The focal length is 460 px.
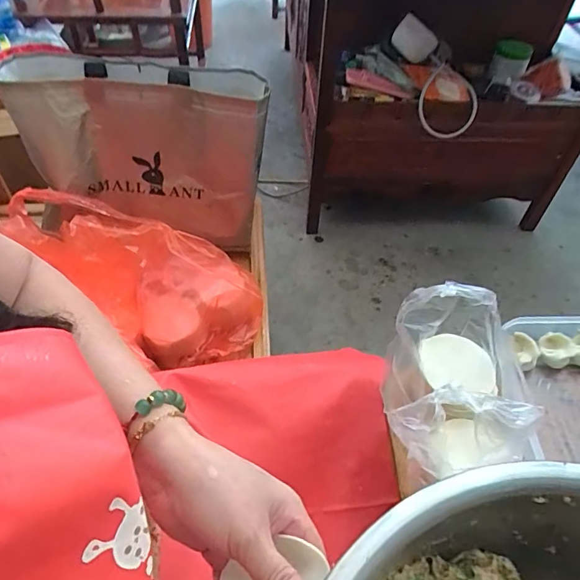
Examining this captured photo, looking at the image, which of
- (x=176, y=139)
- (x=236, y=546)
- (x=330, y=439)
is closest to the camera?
(x=236, y=546)

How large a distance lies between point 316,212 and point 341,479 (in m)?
1.015

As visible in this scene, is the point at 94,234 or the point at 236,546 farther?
the point at 94,234

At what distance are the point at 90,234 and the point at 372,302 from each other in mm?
830

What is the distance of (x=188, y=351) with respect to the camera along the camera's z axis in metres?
0.628

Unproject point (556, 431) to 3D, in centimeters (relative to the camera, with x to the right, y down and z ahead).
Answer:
(26.8, 14.2, 46.6)

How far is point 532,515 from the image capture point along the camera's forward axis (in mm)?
320

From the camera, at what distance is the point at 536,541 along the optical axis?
34.4 centimetres

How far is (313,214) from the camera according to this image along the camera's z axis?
1426 mm

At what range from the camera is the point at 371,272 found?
1344 mm

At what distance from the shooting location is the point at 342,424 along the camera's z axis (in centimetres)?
53.1

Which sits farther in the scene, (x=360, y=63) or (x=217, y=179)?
(x=360, y=63)

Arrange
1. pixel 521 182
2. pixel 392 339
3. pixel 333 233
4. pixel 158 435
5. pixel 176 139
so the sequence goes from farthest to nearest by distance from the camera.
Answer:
1. pixel 333 233
2. pixel 521 182
3. pixel 176 139
4. pixel 392 339
5. pixel 158 435

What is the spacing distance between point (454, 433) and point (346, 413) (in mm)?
134

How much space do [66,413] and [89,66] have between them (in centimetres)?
65.0

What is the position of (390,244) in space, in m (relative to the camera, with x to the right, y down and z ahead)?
(0.307, -0.138, 1.421)

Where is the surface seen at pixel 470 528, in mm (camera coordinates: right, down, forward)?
(125, 165, 321)

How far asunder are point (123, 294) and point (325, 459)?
0.323 metres

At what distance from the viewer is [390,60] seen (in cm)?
122.7

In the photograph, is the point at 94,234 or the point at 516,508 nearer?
the point at 516,508

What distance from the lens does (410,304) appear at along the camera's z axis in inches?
16.40

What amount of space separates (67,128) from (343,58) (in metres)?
1.055

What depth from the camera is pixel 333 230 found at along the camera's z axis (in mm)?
1467
